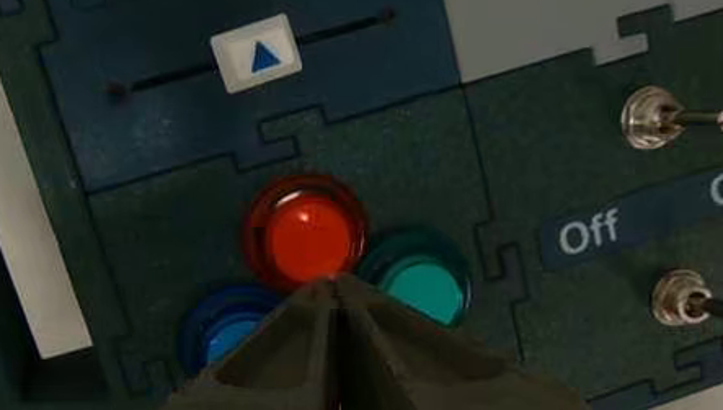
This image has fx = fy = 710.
Question: Say which is nearer to the lens: the point at (395,128) or the point at (669,270).
Answer: The nearer one is the point at (395,128).

Question: Give the depth of the red button relative to the camera. Don't guess: give "NOT_FOUND" if it isn't shown.
Answer: Around 17.3 cm.

Question: Work out how far the point at (640,10) is from the point at (245,25).
Answer: Around 10.5 cm, point to point.

